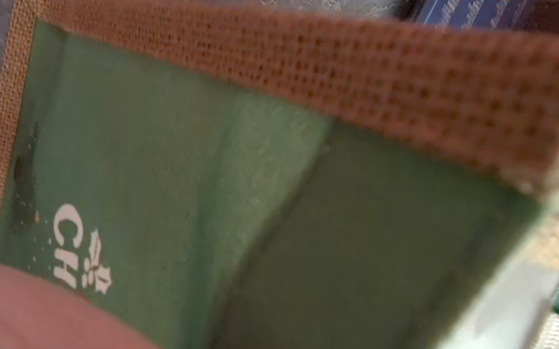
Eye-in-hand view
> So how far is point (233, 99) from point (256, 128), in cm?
0.9 centimetres
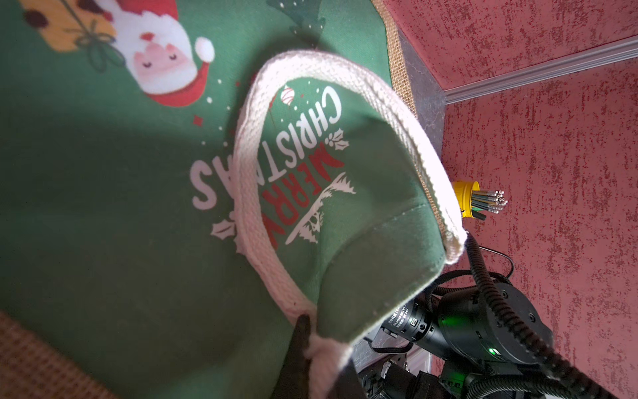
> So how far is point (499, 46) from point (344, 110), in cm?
69.9 centimetres
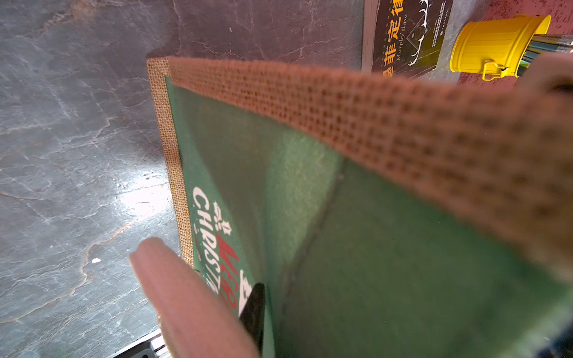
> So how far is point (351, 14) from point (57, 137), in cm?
33.8 centimetres
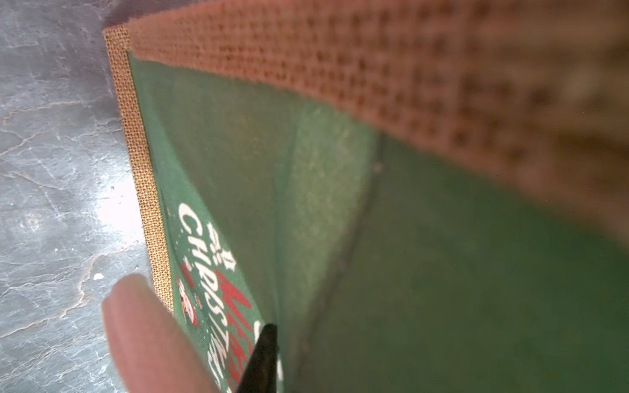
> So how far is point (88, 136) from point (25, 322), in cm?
14.9 centimetres
